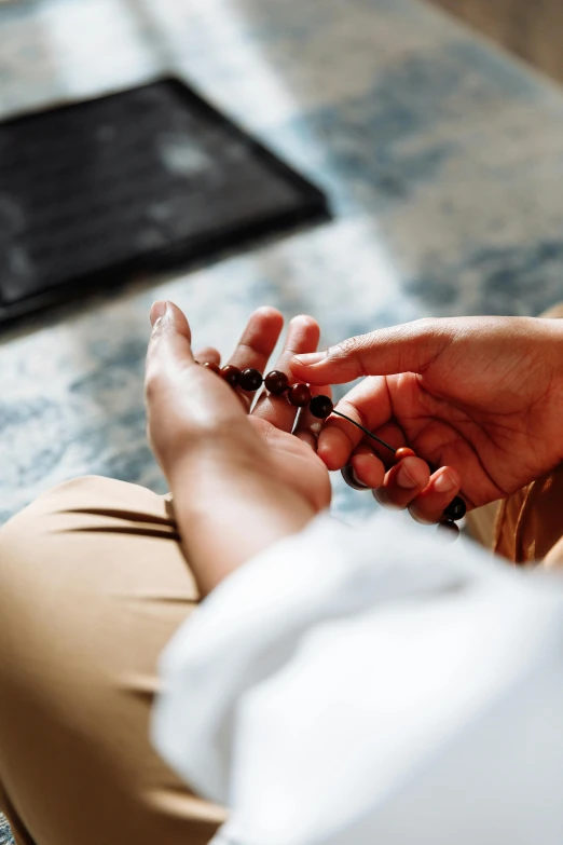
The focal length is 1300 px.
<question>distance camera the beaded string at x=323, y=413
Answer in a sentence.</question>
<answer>From the lens, the beaded string at x=323, y=413 is about 65.5 cm away.</answer>
